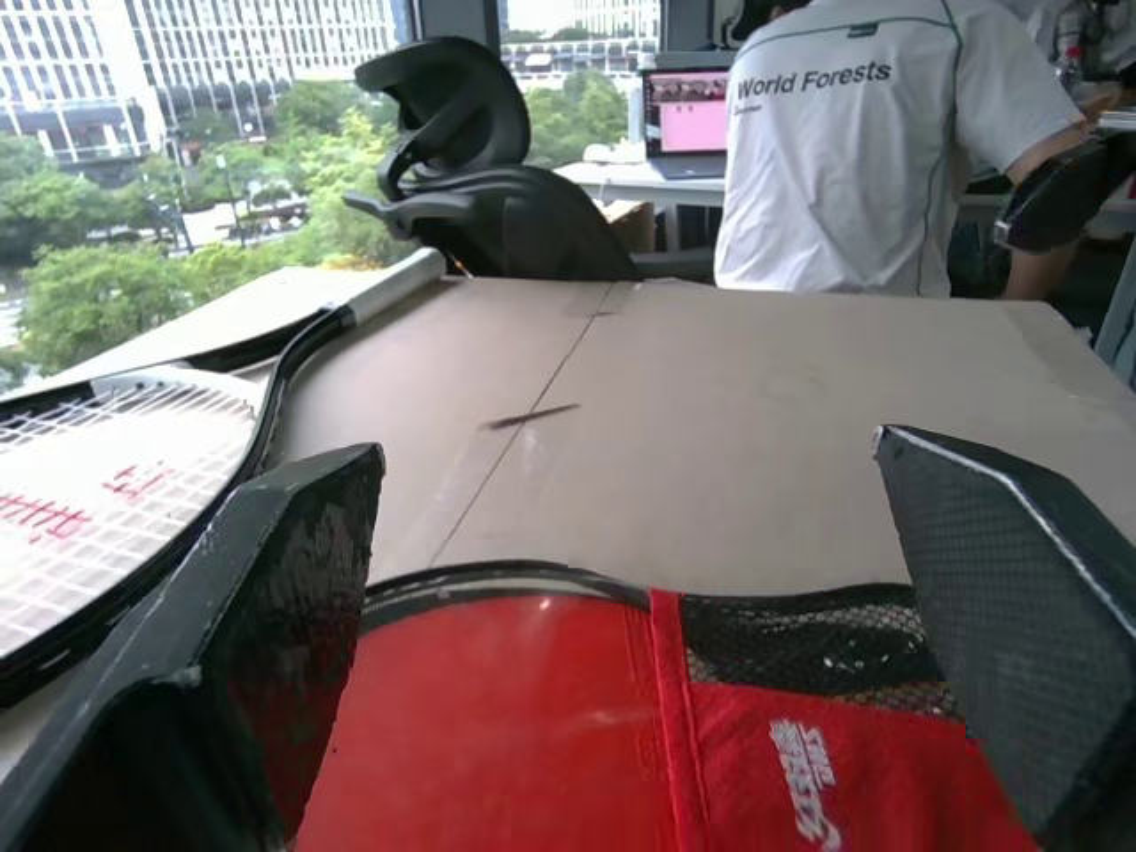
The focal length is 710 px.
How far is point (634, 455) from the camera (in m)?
0.39
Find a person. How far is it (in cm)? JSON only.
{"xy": [870, 141], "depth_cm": 91.3}
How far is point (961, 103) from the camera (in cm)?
89.7
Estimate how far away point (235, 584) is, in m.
0.06
